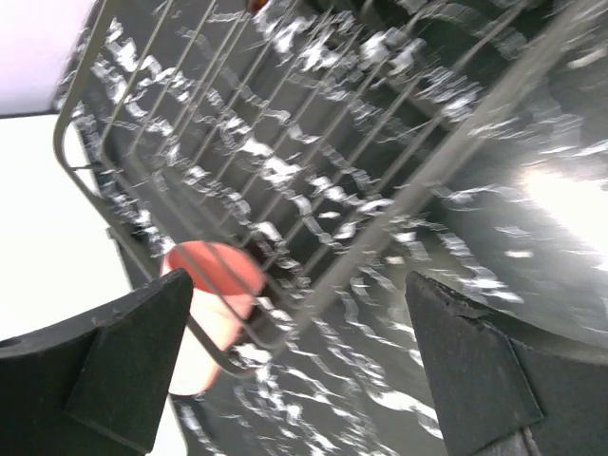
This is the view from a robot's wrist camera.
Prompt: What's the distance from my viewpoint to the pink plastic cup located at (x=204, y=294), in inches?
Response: approximately 11.6in

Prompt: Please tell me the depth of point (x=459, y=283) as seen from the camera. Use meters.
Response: approximately 0.288m

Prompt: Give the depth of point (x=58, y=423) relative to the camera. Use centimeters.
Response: approximately 6.8cm

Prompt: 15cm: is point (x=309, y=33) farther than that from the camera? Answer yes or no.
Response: yes

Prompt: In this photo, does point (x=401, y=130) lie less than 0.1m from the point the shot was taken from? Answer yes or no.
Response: no

